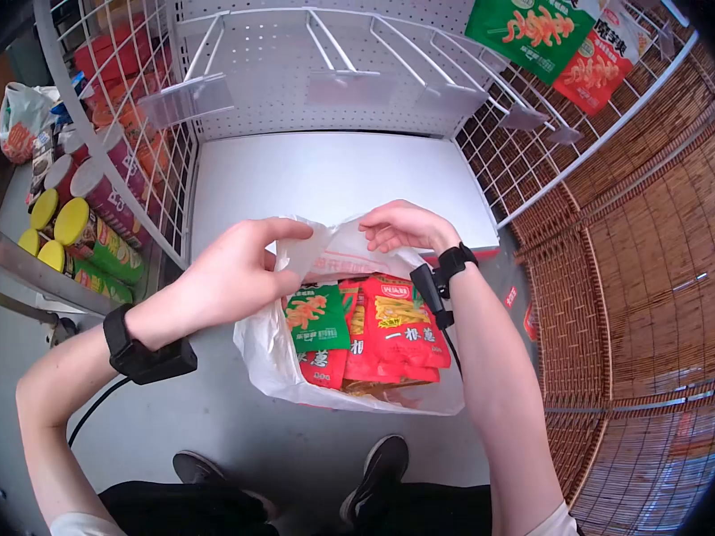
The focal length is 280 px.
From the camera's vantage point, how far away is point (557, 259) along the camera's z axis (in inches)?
25.89

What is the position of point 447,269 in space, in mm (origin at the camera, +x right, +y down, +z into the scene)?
(112, 2, 327)

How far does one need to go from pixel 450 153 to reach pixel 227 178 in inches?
23.02

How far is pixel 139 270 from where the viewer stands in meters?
0.391

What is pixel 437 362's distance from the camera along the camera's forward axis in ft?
1.376

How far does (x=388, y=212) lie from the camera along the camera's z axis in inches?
14.98

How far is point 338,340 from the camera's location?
40.4 centimetres

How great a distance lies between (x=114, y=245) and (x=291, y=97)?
0.454 meters

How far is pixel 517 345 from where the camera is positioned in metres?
0.220

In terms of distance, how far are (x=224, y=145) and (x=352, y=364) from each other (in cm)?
55.8

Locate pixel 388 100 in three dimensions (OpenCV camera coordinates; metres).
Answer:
(0.078, -0.407, 0.574)

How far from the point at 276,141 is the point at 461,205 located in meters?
0.482

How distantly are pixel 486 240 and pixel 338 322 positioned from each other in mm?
425

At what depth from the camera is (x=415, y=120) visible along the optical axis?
2.176 feet

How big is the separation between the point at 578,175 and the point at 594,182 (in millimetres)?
54

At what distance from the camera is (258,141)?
1.889 feet

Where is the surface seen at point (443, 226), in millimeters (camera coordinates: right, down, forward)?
(113, -55, 348)

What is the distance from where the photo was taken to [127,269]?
1.128 feet
